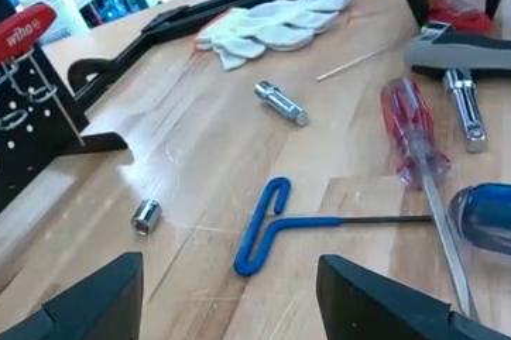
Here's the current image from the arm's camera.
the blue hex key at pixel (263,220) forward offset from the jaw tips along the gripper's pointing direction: 6.2 inches
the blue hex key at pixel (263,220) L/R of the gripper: right
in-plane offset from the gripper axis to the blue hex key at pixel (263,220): 1.3 inches to the right / 2.1 inches down
